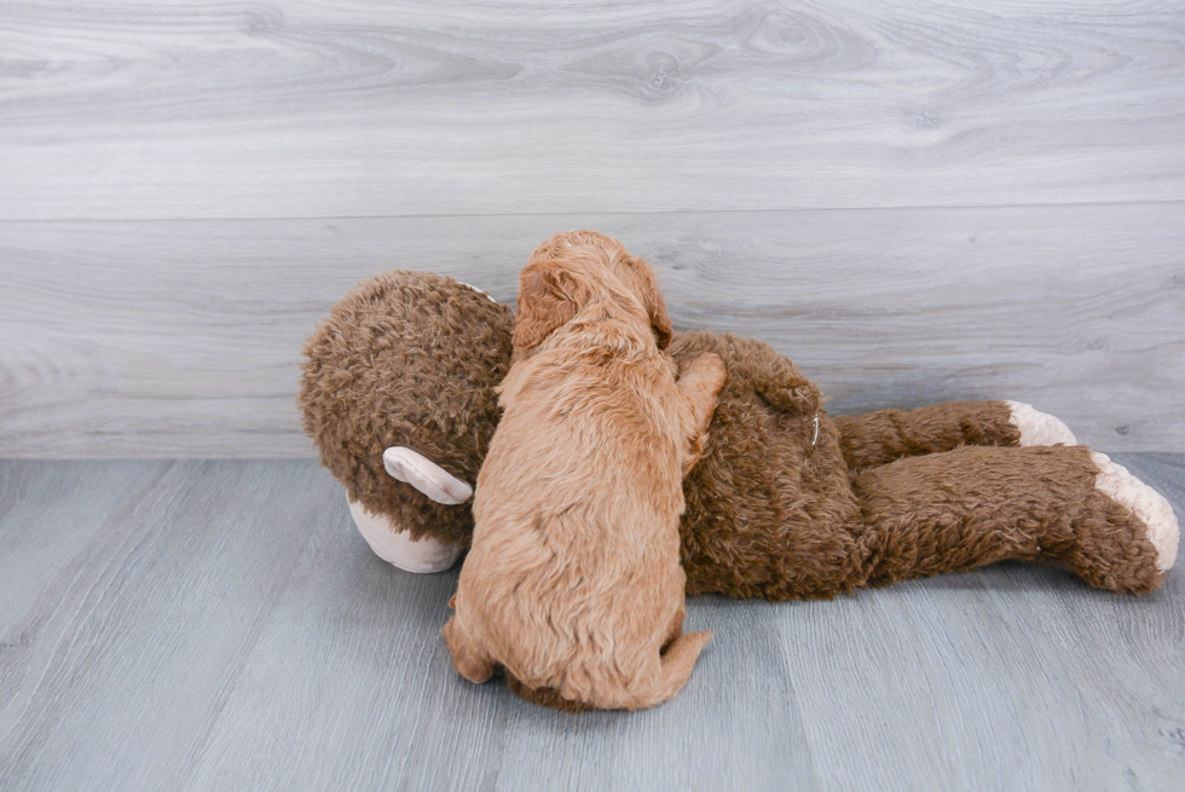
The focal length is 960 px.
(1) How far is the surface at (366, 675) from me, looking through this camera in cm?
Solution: approximately 58.0 centimeters
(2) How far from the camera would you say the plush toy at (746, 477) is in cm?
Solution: approximately 61.2 centimeters
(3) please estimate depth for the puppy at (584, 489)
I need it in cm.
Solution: approximately 51.5 centimeters
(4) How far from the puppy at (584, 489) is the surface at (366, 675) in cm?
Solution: approximately 19.0 centimeters
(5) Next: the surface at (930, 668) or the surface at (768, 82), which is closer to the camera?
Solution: the surface at (930, 668)
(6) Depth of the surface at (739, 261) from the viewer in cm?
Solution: approximately 72.3 centimeters
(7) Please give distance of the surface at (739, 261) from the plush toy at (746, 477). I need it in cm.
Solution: approximately 19.0 centimeters
